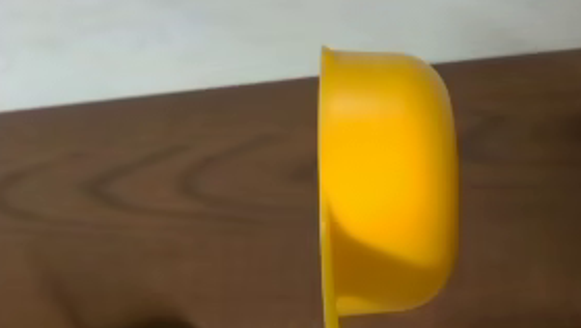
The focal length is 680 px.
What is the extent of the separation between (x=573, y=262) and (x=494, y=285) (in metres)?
0.058

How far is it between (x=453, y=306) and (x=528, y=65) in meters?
0.230

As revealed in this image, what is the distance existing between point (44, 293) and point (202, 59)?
24.8cm

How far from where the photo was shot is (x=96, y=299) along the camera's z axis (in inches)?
21.99

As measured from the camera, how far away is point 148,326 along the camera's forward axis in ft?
1.739

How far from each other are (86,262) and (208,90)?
0.199m

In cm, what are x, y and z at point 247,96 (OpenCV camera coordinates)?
(-3.8, -6.1, 64.1)

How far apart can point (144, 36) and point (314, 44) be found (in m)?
0.151

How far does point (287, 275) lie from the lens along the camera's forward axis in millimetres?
521

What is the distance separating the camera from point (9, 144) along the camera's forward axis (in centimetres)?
69.8

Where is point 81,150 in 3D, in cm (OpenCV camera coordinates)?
(-19.9, -1.1, 66.2)

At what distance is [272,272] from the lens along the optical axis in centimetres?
52.6

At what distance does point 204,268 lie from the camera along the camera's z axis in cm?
54.6

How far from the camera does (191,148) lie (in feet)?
2.049

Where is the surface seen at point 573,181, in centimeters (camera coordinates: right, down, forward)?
(21.5, 1.3, 49.9)

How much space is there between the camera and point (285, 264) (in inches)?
20.77

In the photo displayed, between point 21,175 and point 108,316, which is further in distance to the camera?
point 21,175

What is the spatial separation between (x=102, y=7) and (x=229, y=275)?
0.823 ft

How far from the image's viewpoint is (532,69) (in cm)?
57.0
